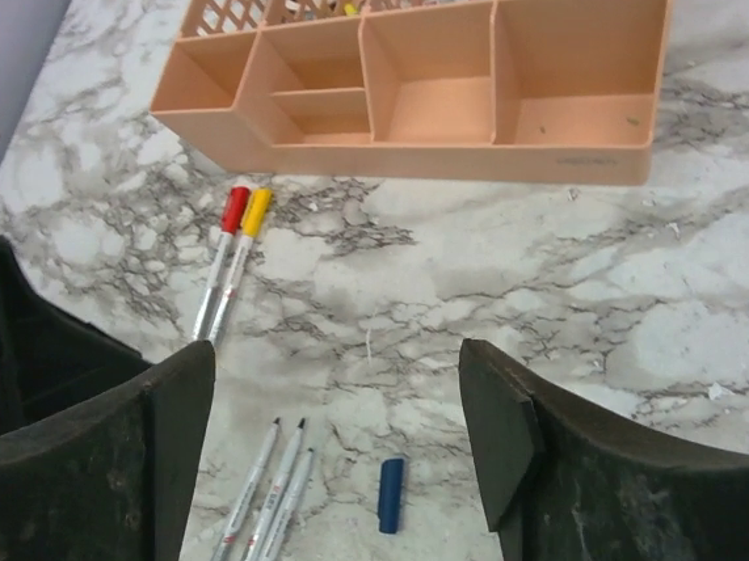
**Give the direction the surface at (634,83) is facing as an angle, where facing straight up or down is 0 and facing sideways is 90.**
roughly 89 degrees

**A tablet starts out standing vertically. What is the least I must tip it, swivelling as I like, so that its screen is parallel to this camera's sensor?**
roughly 60 degrees

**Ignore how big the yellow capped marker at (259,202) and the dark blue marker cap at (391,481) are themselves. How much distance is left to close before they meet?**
roughly 0.155 m

